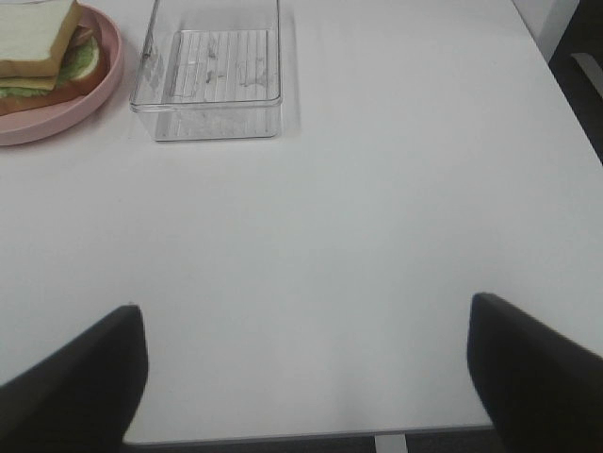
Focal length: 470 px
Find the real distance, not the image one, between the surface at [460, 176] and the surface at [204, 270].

0.232 m

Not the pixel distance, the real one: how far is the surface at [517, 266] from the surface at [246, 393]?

0.222 m

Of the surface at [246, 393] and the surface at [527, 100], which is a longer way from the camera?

the surface at [527, 100]

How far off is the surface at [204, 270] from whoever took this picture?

0.367 m

